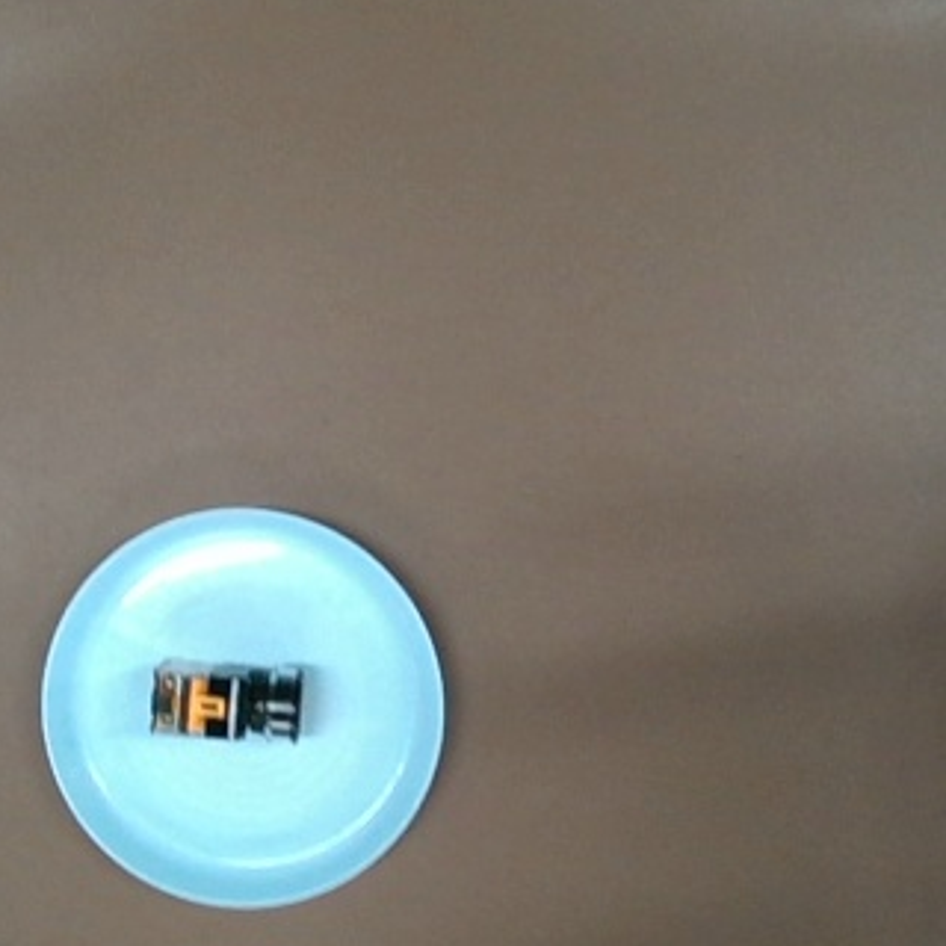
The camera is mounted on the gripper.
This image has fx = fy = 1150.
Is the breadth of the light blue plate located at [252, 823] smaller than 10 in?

Yes

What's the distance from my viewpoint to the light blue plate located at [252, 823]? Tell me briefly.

Along the camera's viewing axis, the light blue plate located at [252, 823] is 21.4 in out.

